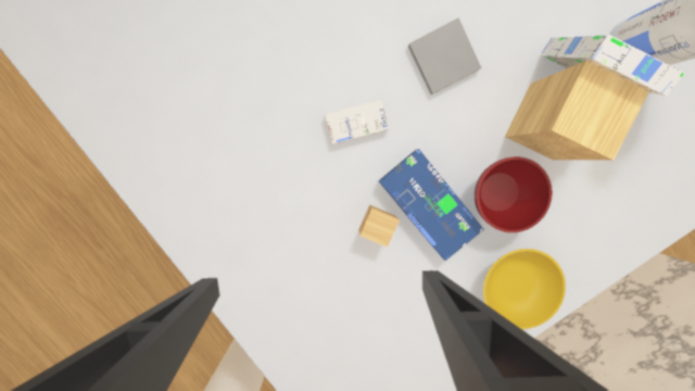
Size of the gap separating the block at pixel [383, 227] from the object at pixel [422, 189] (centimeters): 1.0
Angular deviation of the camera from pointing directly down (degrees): 6
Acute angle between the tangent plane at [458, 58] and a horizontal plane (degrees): 0
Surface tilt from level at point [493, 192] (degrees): 0
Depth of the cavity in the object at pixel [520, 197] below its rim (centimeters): 3.4
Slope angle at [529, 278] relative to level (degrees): 1
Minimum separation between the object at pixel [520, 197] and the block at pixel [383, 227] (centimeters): 8.3
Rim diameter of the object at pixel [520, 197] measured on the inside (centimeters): 7.5
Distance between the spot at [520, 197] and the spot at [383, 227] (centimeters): 16.5
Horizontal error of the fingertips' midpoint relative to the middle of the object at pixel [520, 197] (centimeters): 19.0
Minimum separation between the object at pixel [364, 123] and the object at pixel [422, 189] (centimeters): 3.7
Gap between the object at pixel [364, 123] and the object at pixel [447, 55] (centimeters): 5.4
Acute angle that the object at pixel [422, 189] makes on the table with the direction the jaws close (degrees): 52
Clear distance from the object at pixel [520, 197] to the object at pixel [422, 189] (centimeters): 0.7
